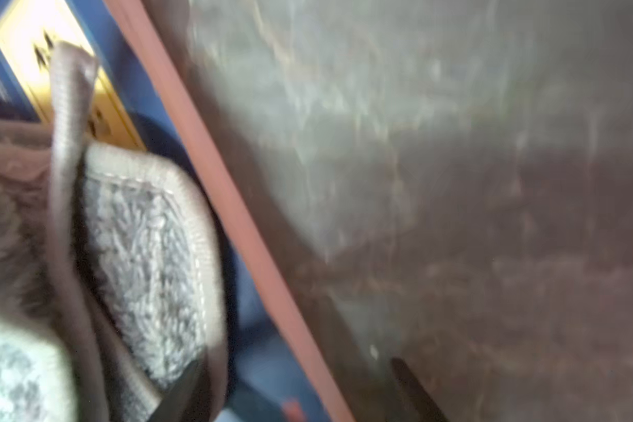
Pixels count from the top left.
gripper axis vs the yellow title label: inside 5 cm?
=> nope
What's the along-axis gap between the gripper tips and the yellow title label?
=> ~4.8 cm
